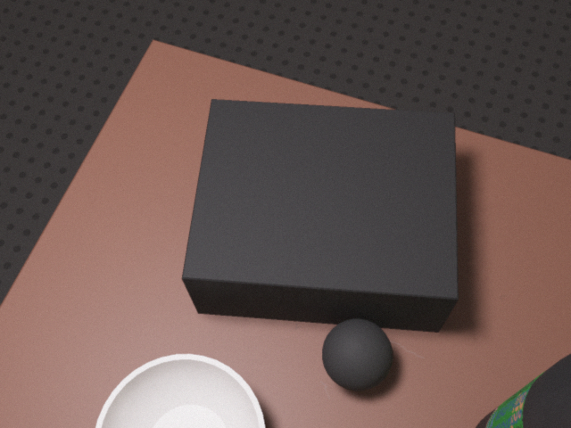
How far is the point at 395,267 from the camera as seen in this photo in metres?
0.394

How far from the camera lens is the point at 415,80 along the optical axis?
1.267 meters

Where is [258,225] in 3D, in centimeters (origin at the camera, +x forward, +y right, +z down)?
(40.8, -1.6, 0.7)

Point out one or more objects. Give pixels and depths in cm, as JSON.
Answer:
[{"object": "box", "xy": [326, 215], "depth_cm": 40.9}]

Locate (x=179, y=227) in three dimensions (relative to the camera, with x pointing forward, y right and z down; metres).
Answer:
(0.483, -0.074, 0.010)

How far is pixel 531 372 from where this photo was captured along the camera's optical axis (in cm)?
43.2

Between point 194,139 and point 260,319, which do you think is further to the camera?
point 194,139

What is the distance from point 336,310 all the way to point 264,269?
58mm

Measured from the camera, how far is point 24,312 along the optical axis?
459 mm

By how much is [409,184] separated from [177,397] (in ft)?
0.628

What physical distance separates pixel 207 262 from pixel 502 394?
0.199 meters

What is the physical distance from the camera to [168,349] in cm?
44.5

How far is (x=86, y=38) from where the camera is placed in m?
1.334

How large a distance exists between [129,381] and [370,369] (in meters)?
0.139

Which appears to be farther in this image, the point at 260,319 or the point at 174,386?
the point at 260,319

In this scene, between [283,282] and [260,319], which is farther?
[260,319]

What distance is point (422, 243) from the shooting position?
40.0cm

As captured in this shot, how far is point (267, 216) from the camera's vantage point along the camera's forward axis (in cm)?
41.0
